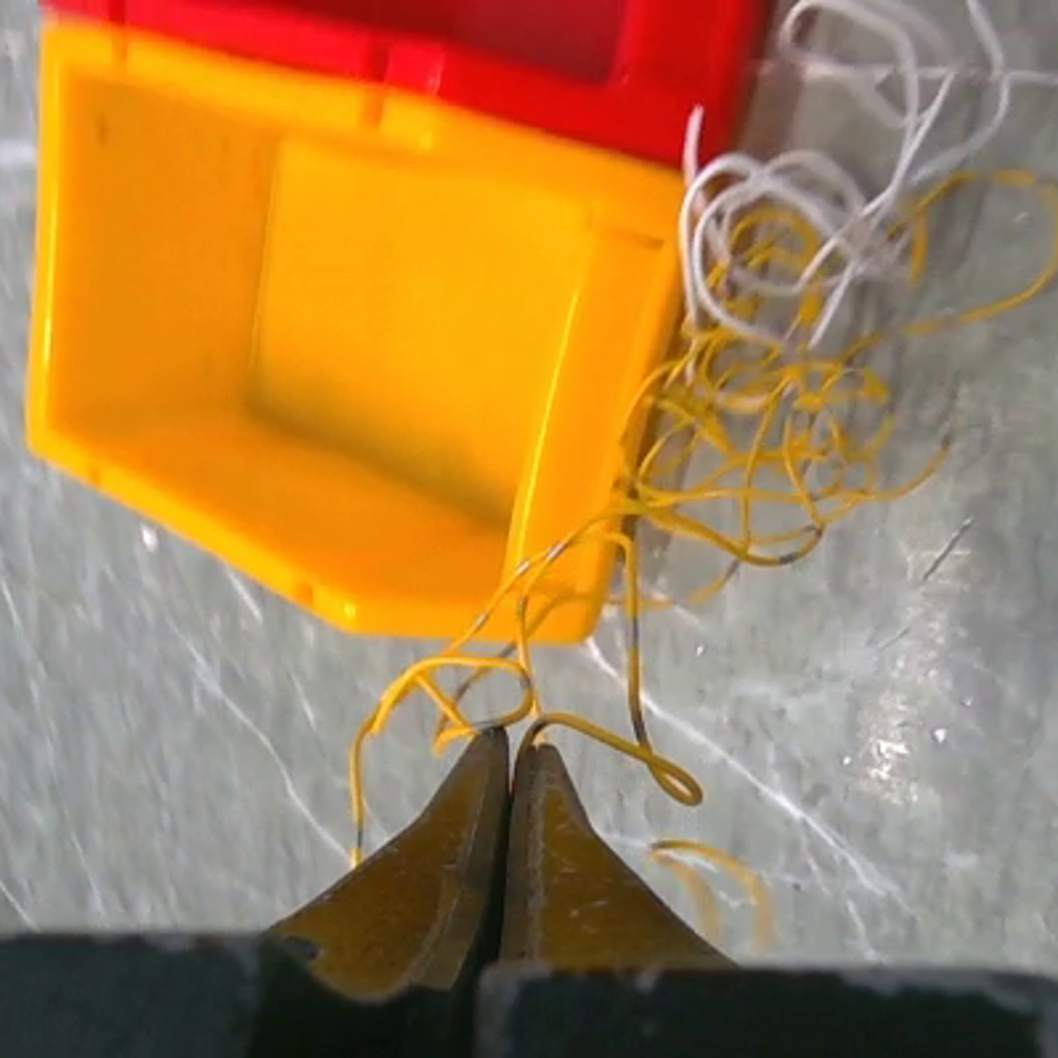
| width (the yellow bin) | 12.2 centimetres |
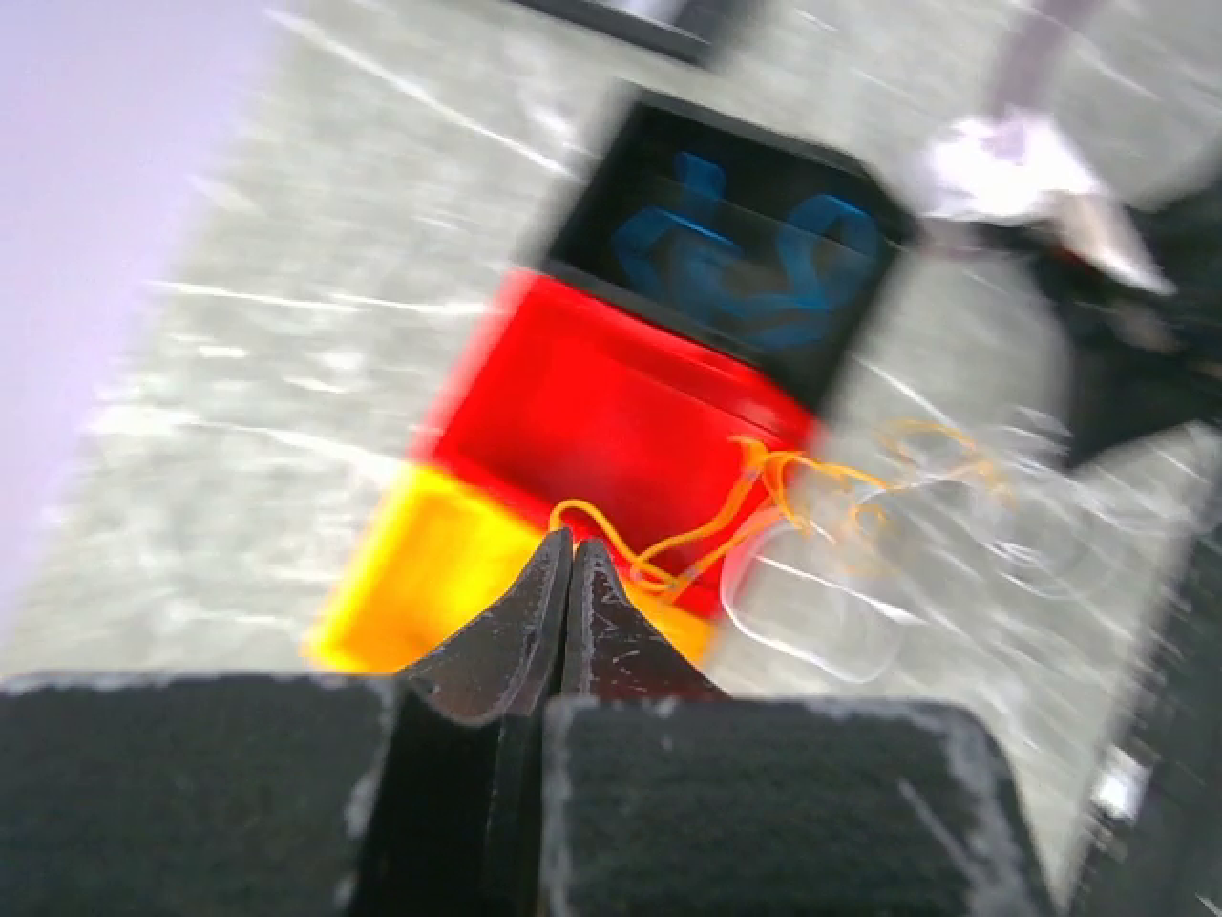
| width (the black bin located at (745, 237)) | 11.8 centimetres |
